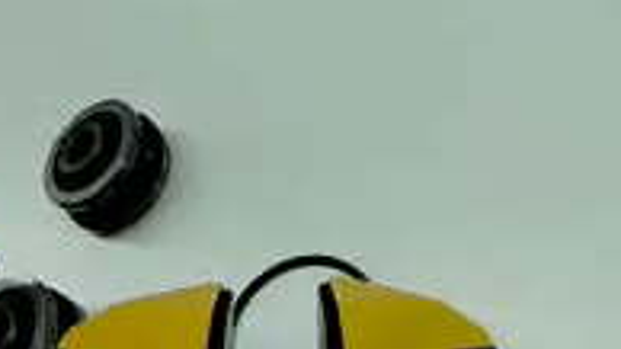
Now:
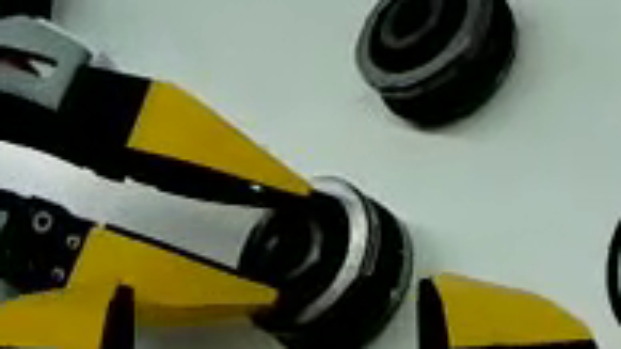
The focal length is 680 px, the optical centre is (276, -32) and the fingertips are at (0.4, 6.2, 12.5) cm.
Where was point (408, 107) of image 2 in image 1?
[82, 218]
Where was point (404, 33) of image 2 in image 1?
[75, 160]
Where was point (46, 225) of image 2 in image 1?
out of view
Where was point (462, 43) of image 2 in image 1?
[118, 167]
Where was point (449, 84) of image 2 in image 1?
[110, 201]
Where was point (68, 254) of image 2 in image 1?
out of view
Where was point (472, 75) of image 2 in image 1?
[128, 192]
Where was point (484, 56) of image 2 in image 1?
[137, 176]
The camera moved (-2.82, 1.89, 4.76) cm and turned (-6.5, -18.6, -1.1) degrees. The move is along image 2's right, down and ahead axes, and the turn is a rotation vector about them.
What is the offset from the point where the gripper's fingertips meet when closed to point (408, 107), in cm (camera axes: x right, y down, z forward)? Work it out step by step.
In image 1: (82, 218)
Lens distortion: too large to triangulate
Depth ~ 17.1 cm
Right of the camera = (x - centre x) * depth / focal length = (408 - 276) * 17.1 / 680 = 3.3 cm
Down from the camera = (y - centre y) * depth / focal length = (107 - (-32)) * 17.1 / 680 = 3.5 cm
From the fingertips = (right, down, depth) - fingertips = (3.3, 3.5, 17.1) - (0.4, 6.2, 12.5) = (2.9, -2.7, 4.6) cm
If I closed now, would that point be between the fingertips? no
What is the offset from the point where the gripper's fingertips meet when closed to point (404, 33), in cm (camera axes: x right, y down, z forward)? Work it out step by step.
In image 1: (75, 160)
Lens distortion: too large to triangulate
Depth ~ 17.3 cm
Right of the camera = (x - centre x) * depth / focal length = (404 - 276) * 17.3 / 680 = 3.3 cm
Down from the camera = (y - centre y) * depth / focal length = (33 - (-32)) * 17.3 / 680 = 1.7 cm
From the fingertips = (right, down, depth) - fingertips = (3.3, 1.7, 17.3) - (0.4, 6.2, 12.5) = (2.9, -4.5, 4.8) cm
If I closed now, would that point be between the fingertips? no
